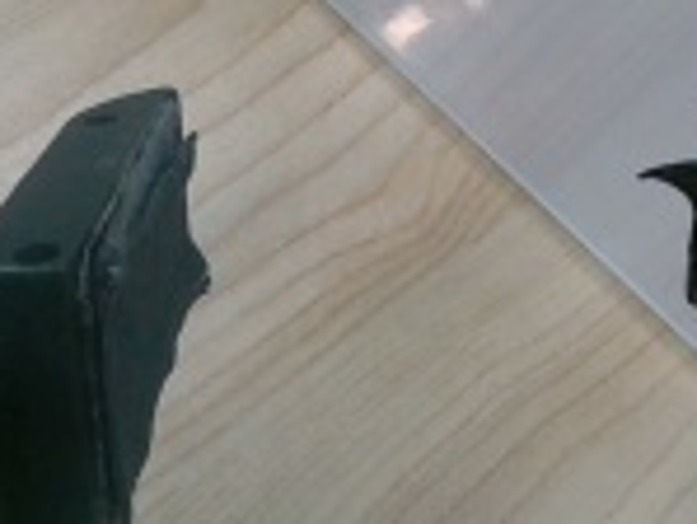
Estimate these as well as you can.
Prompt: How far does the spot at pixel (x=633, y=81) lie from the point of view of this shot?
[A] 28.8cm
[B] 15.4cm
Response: B

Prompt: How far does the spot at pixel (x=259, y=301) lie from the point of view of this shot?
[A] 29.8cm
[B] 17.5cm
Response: B

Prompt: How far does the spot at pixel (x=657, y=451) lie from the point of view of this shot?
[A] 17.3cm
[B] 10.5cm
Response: A

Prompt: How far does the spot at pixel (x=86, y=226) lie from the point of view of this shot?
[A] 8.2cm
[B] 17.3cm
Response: A

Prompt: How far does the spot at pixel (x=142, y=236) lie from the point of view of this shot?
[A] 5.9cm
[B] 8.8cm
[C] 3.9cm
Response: B

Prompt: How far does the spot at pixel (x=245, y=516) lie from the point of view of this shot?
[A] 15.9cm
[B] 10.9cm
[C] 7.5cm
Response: A

